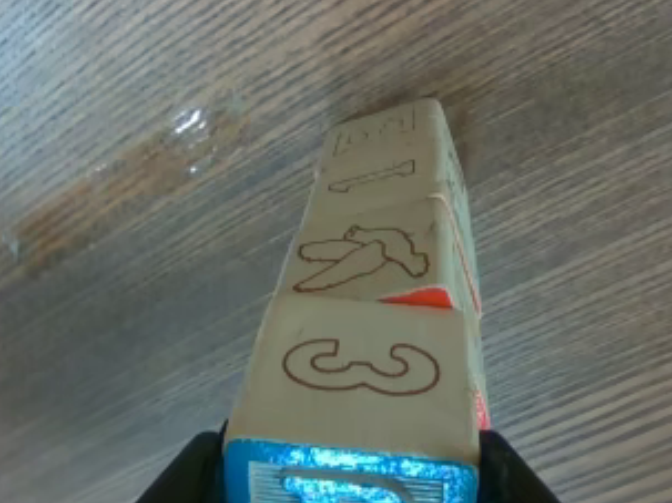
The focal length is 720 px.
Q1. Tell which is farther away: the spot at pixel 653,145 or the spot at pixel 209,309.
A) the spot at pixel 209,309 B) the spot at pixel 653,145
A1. A) the spot at pixel 209,309

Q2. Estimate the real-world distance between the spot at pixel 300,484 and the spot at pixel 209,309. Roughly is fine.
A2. 6 inches

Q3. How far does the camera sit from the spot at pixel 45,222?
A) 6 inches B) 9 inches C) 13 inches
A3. B) 9 inches

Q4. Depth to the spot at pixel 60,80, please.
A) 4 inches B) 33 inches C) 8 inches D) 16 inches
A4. C) 8 inches

